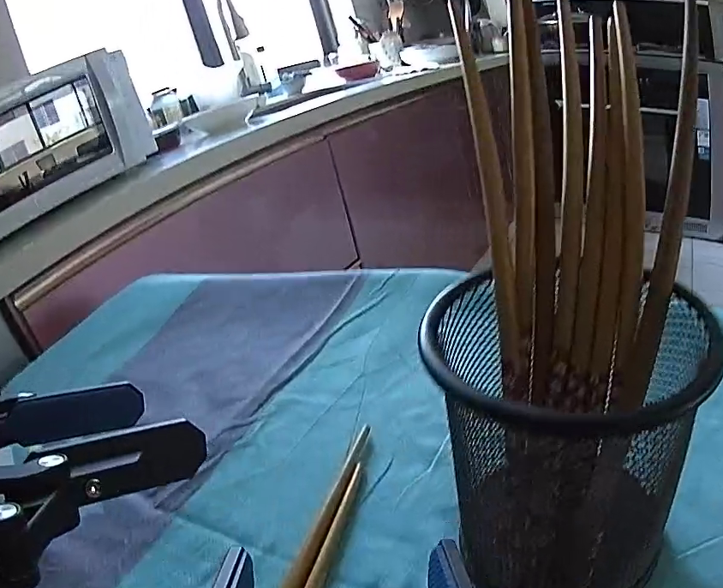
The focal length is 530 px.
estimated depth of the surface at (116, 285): 710 millimeters
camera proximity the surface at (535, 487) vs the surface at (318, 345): the surface at (535, 487)
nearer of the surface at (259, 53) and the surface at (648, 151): the surface at (259, 53)
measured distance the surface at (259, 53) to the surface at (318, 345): 1563 millimeters
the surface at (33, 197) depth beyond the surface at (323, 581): 582 millimeters
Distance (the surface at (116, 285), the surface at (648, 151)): 2096 millimeters
